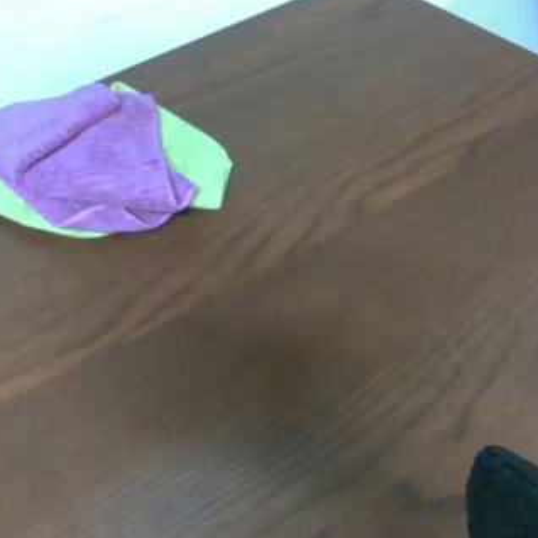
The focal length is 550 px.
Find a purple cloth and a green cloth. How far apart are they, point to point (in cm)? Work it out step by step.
Purple cloth: at (70, 146), depth ≈ 45.5 cm
Green cloth: at (197, 158), depth ≈ 48.4 cm
Gap in the image plane ≈ 10.5 cm
Depth gap = 48.4 − 45.5 = 2.9 cm
Total distance = √(gap in the image plane² + depth gap²) = √(10.5² + 2.9²) = 10.9 cm
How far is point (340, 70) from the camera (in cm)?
58.3
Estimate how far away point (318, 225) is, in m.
0.454
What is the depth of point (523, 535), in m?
0.079
